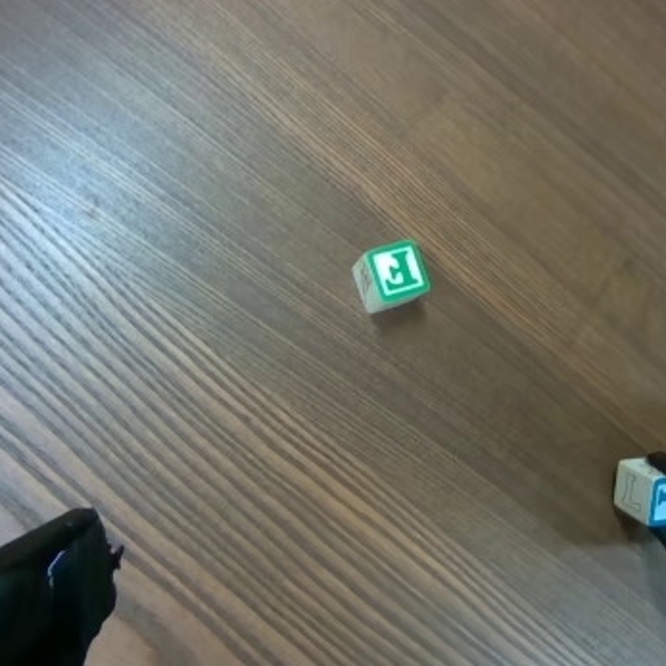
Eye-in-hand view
1. In standard image pixel coordinates, would the check x(the green-printed cube @ (388, 269)) > x(the plain pale cube @ (649, 496)) pass?
no
2. Which way should a wrist camera swing, right or left, to re-center its view from the plain pale cube @ (649, 496) to the green-printed cube @ (388, 269)?
left
